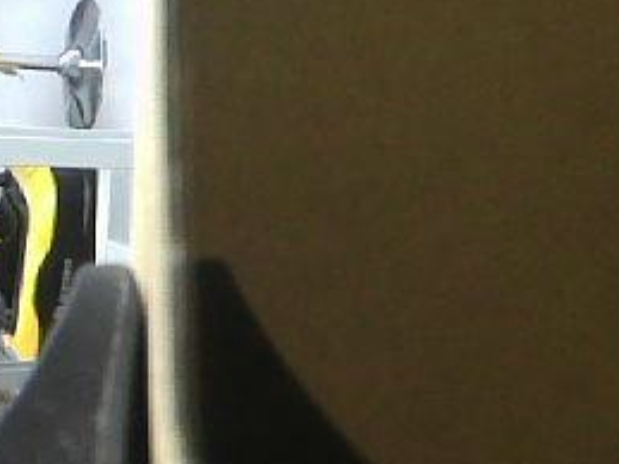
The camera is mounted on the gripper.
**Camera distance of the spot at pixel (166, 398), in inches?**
Around 4.1 in

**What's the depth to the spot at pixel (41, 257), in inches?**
Around 137.8 in

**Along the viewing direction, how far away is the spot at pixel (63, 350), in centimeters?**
Around 9.8 cm

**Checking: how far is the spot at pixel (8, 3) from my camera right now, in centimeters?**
Around 457.0 cm

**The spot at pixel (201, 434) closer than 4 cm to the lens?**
No

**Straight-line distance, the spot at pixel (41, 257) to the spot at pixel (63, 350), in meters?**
Around 3.489 m

